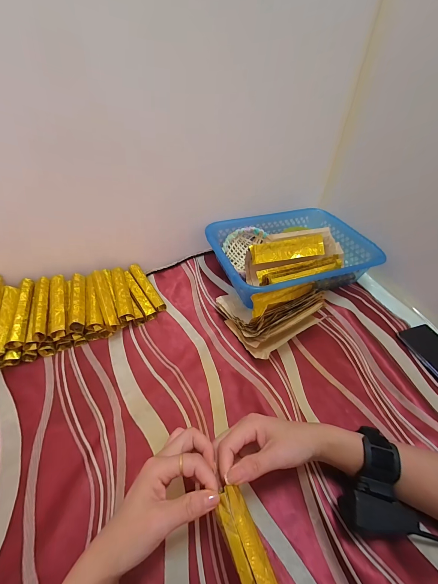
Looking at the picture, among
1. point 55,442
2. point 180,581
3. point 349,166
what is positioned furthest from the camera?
point 349,166

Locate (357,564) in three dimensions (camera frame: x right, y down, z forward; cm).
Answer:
(14.5, 28.4, 25.7)

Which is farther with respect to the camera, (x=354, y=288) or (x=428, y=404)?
(x=354, y=288)

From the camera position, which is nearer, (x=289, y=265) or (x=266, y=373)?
(x=266, y=373)

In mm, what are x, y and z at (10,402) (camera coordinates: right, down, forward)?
(-315, 167, 372)

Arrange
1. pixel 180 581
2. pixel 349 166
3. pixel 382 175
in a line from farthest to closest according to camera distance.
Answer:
pixel 349 166 > pixel 382 175 > pixel 180 581

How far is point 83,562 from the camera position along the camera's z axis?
0.657 ft

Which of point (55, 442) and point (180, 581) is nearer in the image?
point (180, 581)

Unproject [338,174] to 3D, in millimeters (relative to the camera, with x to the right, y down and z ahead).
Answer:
(294, -289, 606)

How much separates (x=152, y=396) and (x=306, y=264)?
34.6cm

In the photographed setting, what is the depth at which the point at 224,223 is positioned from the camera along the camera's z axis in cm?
56.5

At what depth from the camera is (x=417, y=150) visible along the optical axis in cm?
43.3

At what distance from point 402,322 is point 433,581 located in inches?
13.91

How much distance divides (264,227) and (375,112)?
30.7 cm

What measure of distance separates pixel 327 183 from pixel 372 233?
0.173 metres

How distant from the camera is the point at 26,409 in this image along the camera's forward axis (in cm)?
36.5

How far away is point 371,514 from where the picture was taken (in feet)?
0.800

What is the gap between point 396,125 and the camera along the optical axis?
1.525ft

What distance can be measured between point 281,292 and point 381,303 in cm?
24.8

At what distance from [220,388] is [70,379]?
24.1 cm

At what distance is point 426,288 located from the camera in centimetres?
48.0

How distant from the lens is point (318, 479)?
301 mm

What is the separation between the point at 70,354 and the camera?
1.411 feet
